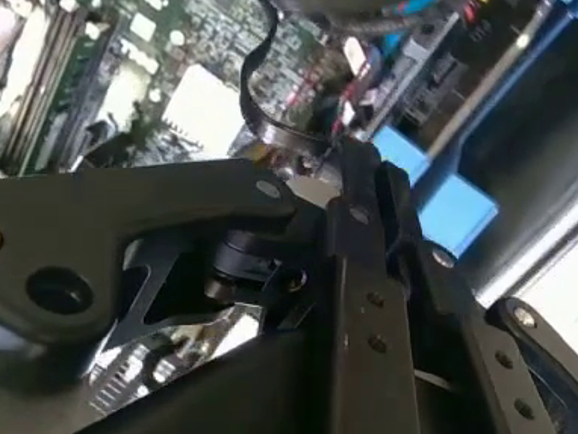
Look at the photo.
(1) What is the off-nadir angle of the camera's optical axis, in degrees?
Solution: 33°
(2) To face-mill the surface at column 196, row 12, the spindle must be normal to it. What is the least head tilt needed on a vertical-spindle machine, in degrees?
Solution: 2°
